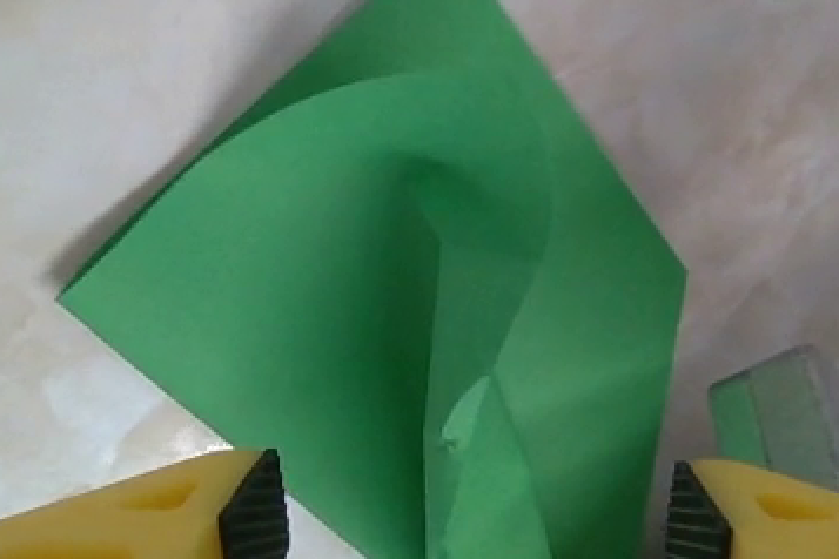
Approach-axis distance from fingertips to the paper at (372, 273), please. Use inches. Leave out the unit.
3.4
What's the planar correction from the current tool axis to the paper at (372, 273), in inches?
left 0.8 / down 1.1
